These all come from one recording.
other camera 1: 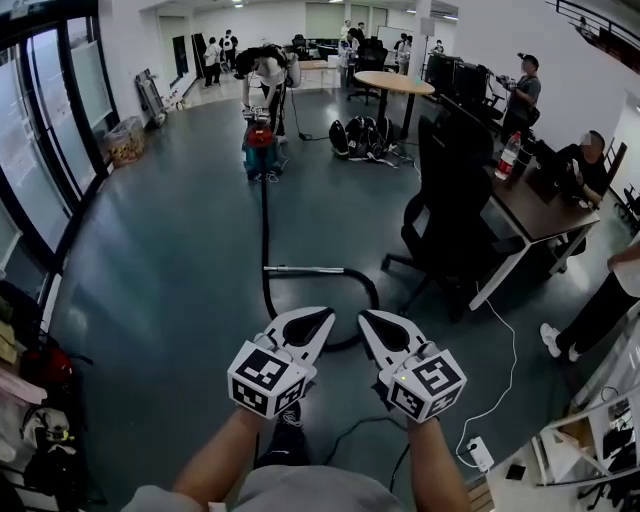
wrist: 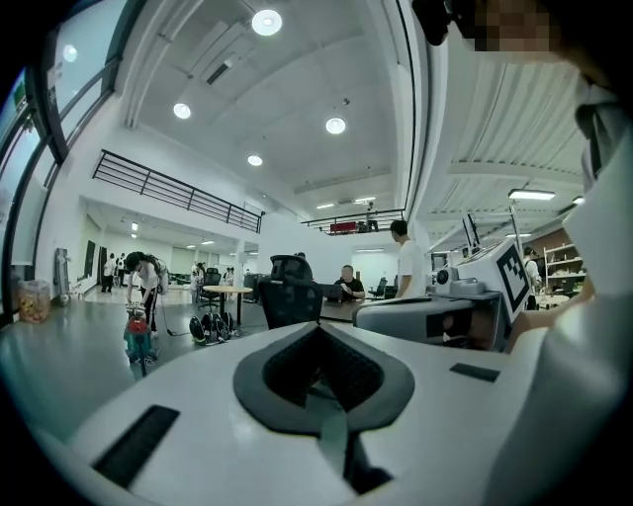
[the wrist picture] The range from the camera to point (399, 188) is 606 cm.
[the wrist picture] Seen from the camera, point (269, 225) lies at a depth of 615 cm.
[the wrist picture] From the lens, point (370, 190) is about 771 cm away.
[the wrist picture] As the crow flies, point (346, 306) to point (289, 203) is 766 cm.
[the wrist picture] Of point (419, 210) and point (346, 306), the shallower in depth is point (346, 306).
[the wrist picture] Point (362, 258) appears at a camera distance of 674 cm.
